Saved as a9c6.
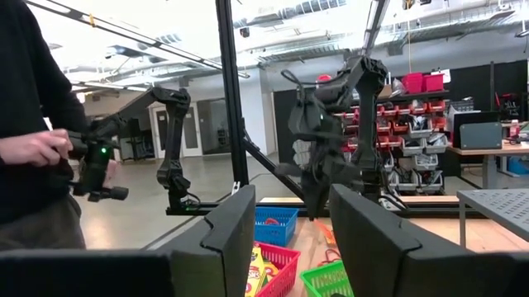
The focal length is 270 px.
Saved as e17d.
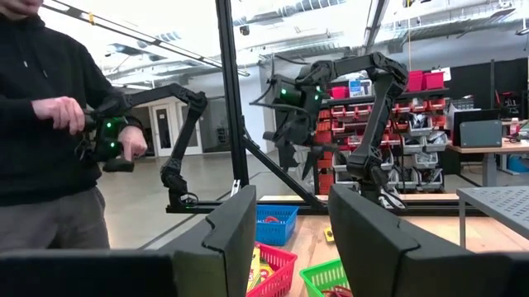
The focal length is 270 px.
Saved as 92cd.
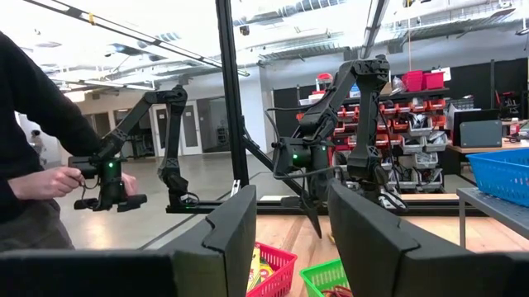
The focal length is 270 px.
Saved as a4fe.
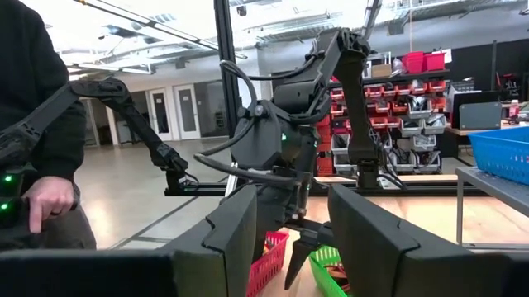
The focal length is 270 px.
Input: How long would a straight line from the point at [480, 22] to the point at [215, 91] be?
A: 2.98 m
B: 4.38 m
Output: B
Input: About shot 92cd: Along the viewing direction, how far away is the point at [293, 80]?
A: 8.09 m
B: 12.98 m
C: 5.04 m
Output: C
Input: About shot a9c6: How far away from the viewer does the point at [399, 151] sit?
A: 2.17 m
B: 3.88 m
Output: A
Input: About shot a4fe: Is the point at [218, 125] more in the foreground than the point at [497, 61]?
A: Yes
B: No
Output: B
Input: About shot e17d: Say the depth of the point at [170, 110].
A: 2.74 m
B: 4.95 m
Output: B
